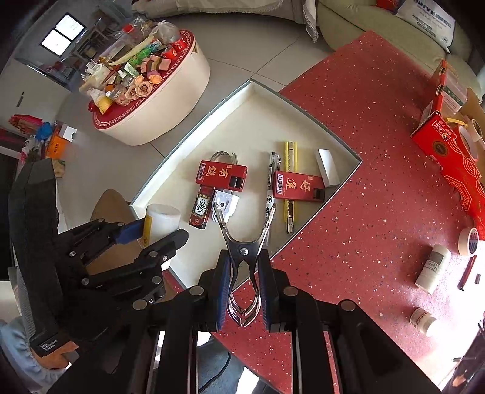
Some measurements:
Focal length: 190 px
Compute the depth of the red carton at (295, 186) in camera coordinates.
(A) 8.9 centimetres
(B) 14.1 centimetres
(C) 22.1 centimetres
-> C
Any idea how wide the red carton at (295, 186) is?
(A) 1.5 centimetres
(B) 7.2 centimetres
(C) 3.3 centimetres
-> C
